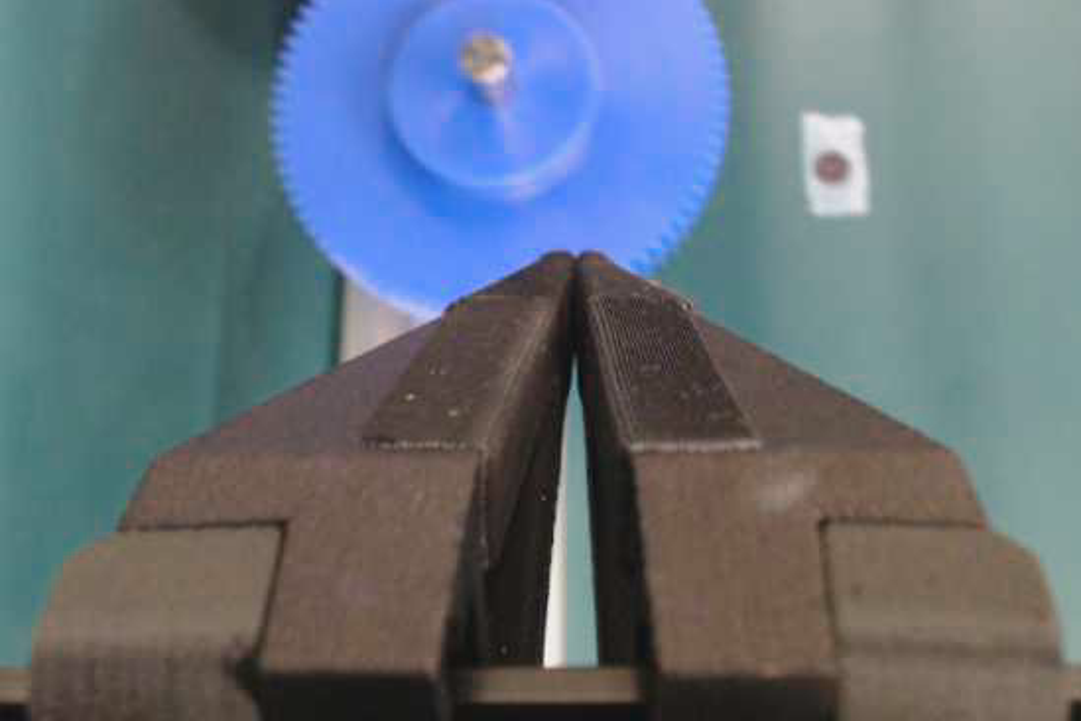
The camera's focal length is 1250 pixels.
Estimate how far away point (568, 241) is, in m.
0.328
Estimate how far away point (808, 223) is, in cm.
38.0
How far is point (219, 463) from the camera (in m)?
0.081
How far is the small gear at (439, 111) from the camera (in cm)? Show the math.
Actual size ≈ 12.4 cm
Opposite edges: (273, 142), (723, 59)
Apparent size = √((723 - 273)² + (142 - 59)²) = 458 px
Distance from the camera = focal length × actual size / apparent size = 1250 × 12.4 / 458 = 33.8 cm
